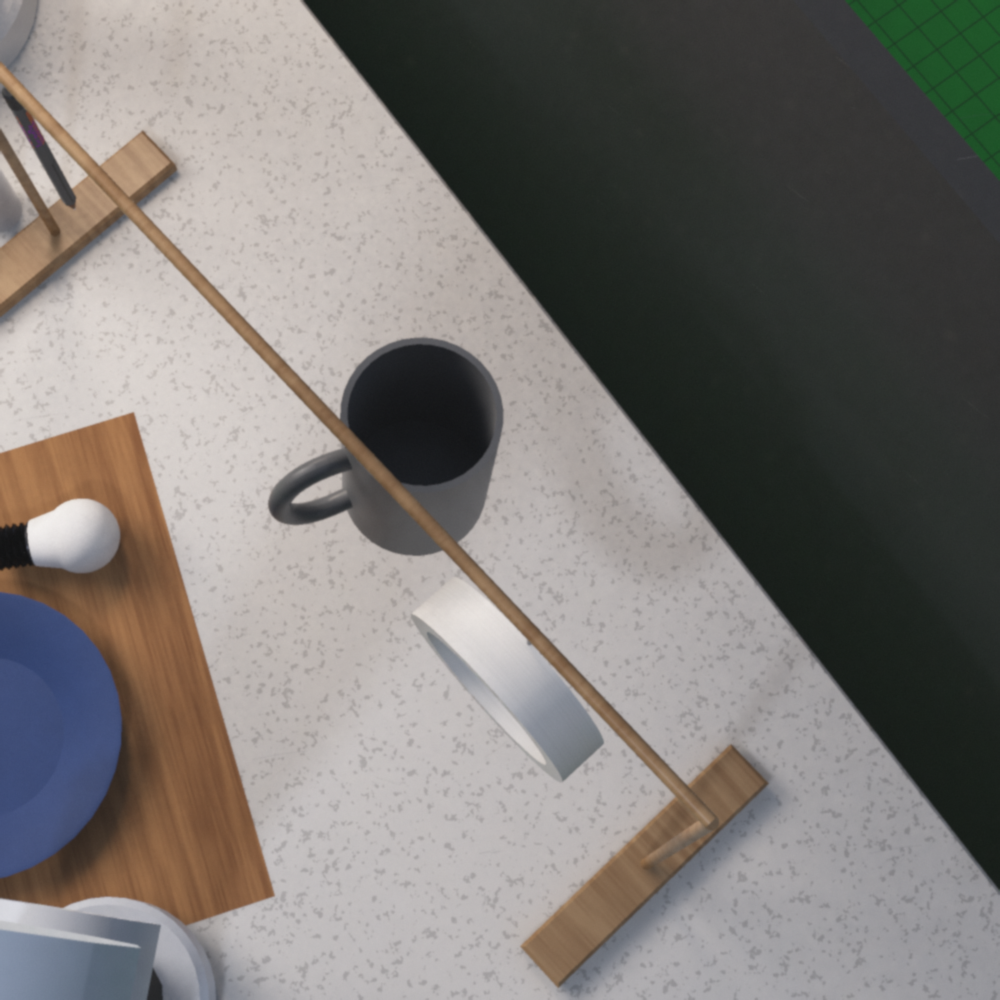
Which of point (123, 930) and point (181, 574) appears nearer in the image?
point (123, 930)

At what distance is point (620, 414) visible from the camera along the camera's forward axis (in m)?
1.101

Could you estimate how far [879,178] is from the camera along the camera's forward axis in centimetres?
94.5

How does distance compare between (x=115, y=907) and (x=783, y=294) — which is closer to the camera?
(x=115, y=907)

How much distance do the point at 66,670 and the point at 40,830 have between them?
0.291ft

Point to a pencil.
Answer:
(41, 149)

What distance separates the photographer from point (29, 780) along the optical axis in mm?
1045

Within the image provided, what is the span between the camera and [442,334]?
3.650ft

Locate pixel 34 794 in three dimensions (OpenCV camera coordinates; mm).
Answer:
(-257, 163, 1043)

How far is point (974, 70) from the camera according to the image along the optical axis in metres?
1.850

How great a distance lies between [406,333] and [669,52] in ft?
0.727

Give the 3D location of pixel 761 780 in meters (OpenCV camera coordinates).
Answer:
(0.144, 0.154, 1.039)

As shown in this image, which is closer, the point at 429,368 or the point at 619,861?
the point at 429,368

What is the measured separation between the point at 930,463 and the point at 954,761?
0.428 meters

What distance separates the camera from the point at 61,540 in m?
1.041

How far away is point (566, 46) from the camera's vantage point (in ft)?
4.031

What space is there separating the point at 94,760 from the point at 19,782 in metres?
0.046

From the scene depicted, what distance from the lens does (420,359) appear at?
2.653ft
